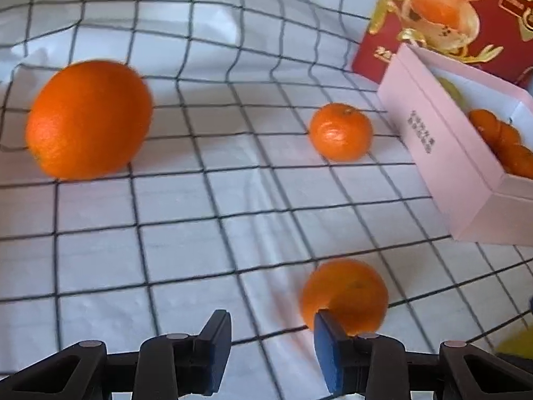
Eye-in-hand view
In reality, the larger of the mandarin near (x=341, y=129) and the large orange near (x=90, y=115) is the large orange.
In this photo, the way the mandarin must go, left or right, to reach the large orange near (x=90, y=115) is left.
With the mandarin as reference, camera depth of the large orange near (x=90, y=115): closer.
the way the pink box near (x=486, y=204) has to move sideways to be horizontally centred in the shot: left.
